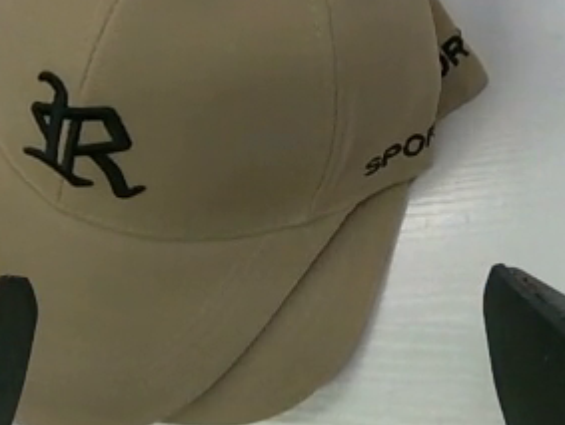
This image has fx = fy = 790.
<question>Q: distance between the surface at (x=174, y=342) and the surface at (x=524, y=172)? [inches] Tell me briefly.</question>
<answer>Taking depth into account, the surface at (x=174, y=342) and the surface at (x=524, y=172) are 5.9 in apart.</answer>
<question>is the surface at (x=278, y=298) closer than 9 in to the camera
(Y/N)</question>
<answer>N.</answer>
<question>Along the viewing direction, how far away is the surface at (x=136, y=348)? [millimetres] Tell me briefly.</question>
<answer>In camera coordinates, the surface at (x=136, y=348) has a depth of 293 mm.</answer>
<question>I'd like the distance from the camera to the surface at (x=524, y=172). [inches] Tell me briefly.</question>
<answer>In camera coordinates, the surface at (x=524, y=172) has a depth of 12.1 in.</answer>
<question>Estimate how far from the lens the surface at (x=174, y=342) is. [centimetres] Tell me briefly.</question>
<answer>Relative to the camera, the surface at (x=174, y=342) sits at a depth of 29.6 cm.</answer>
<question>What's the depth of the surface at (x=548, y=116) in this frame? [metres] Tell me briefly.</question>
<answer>The camera is separated from the surface at (x=548, y=116) by 0.305 m.</answer>
